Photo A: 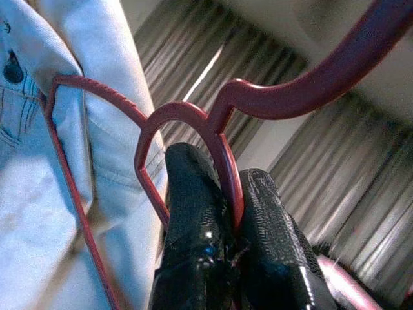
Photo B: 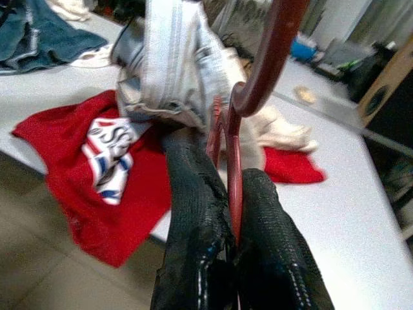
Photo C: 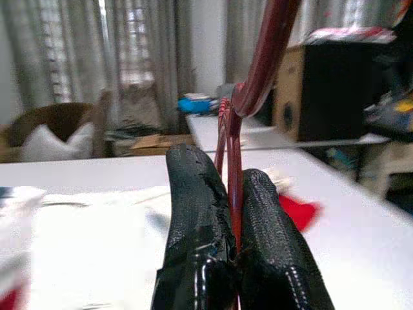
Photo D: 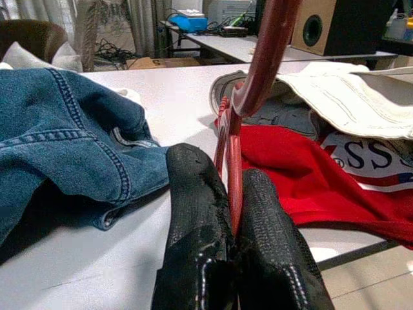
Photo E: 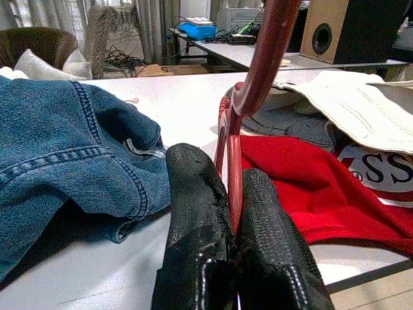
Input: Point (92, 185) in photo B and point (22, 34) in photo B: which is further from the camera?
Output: point (22, 34) in photo B
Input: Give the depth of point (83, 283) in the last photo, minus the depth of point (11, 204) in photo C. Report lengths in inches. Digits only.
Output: -3.5
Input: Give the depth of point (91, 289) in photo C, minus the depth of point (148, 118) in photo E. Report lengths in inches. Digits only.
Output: -3.3
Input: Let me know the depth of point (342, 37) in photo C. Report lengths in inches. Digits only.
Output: 33.6
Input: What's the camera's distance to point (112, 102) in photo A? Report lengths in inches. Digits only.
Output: 4.8
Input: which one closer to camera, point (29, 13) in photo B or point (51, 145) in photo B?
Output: point (51, 145) in photo B
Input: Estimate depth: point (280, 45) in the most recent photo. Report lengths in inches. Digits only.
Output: 2.1
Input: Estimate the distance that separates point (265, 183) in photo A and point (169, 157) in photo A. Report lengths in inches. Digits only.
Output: 1.2
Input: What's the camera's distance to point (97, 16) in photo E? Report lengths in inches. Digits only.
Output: 49.5
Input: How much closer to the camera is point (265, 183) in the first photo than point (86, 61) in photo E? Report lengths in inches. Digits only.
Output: 51.6
